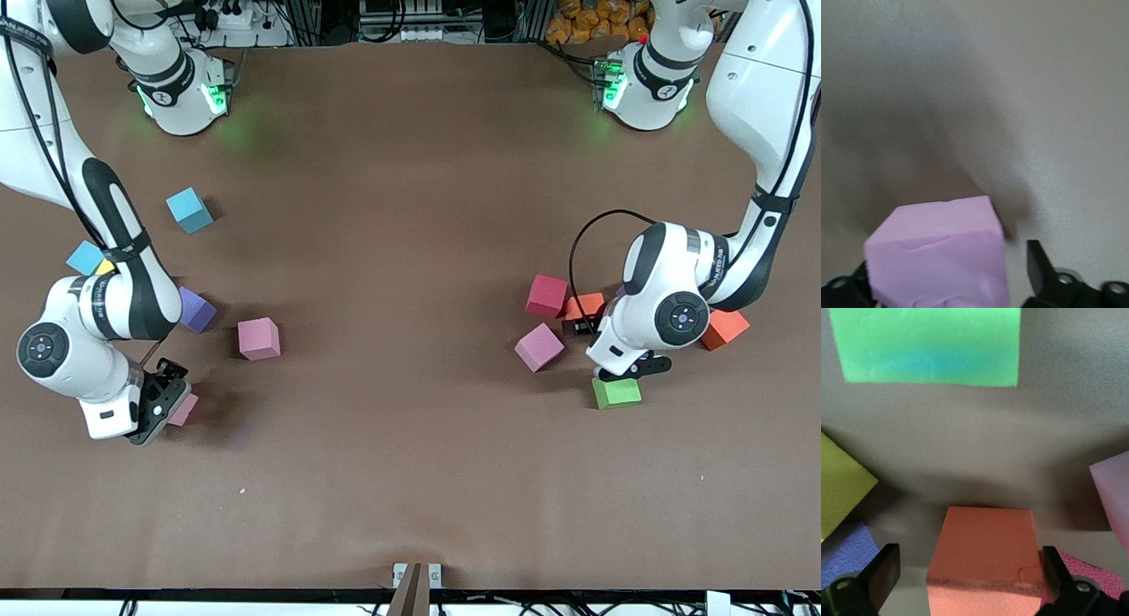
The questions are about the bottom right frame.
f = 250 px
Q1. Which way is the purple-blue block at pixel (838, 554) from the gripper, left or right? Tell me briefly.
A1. Going by the photo, left.

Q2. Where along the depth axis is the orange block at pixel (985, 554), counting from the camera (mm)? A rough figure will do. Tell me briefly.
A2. Its depth is about 138 mm.

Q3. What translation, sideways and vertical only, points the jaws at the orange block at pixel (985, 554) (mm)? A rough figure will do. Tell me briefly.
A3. Correction is 9 mm to the right and 14 mm up.

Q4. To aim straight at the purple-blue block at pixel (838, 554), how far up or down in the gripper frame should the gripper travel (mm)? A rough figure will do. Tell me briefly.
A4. Jog 5 mm up.

